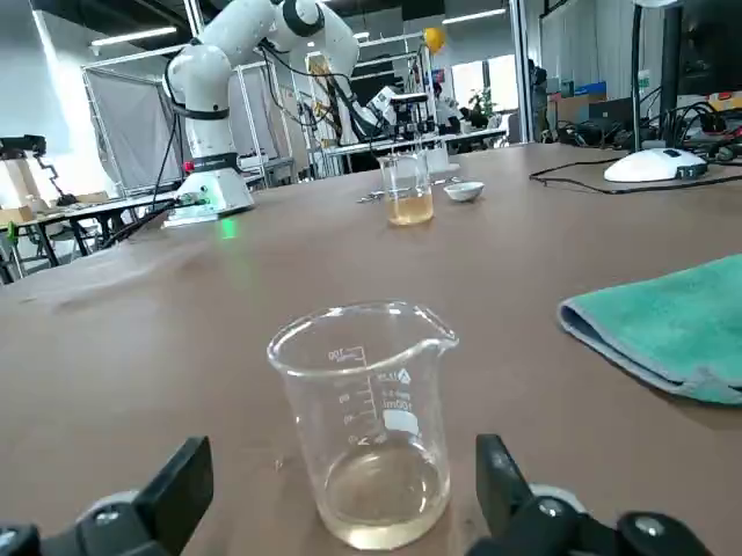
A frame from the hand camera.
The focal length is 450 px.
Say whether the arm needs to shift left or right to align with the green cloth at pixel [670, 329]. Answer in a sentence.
Horizontally, the green cloth at pixel [670, 329] is offset from the gripper to the right.
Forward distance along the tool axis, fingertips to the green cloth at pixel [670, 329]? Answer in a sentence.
The axial distance from the jaws to the green cloth at pixel [670, 329] is 8.4 cm.
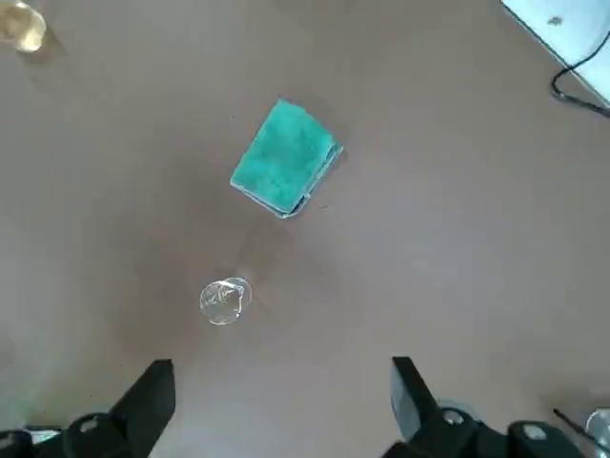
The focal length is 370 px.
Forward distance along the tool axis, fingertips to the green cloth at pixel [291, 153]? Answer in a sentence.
The axial distance from the jaws to the green cloth is 40.1 cm.
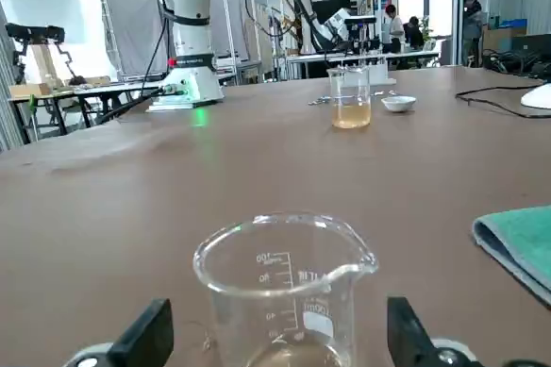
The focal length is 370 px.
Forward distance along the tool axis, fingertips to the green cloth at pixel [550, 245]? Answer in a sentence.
The axial distance from the jaws to the green cloth is 6.8 cm.
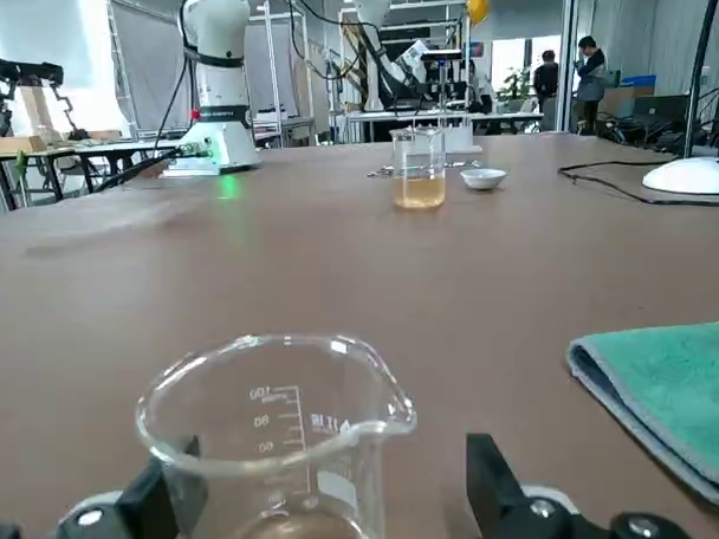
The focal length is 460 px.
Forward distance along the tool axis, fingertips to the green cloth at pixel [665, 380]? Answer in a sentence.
The axial distance from the jaws to the green cloth is 4.9 cm.
